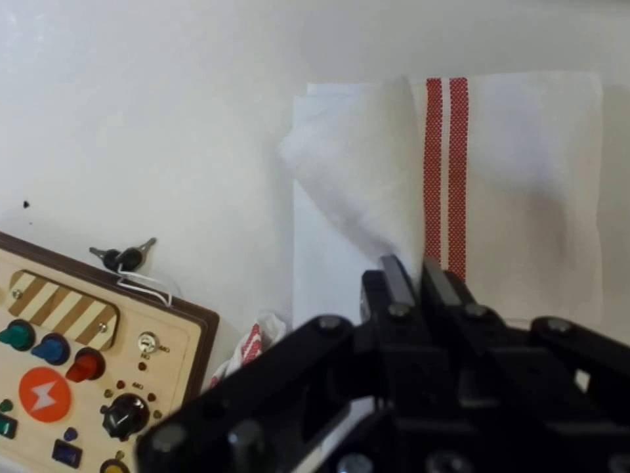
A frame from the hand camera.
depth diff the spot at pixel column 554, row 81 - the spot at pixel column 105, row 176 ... -8.2 cm
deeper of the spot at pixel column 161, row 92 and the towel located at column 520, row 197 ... The spot at pixel column 161, row 92
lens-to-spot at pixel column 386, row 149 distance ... 17.7 cm
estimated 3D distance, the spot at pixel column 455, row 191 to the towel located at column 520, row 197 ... 3.7 cm
